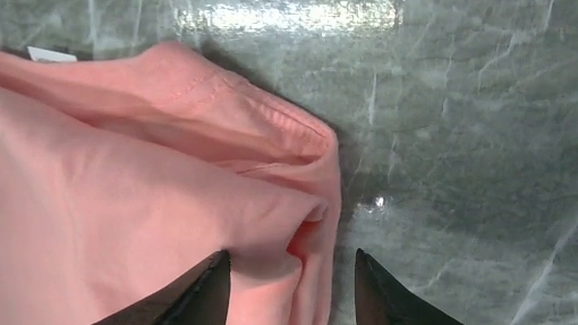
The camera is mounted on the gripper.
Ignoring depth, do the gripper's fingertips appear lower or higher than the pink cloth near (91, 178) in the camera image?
Lower.
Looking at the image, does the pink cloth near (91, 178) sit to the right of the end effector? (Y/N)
N.
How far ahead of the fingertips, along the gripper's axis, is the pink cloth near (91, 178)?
33 millimeters.
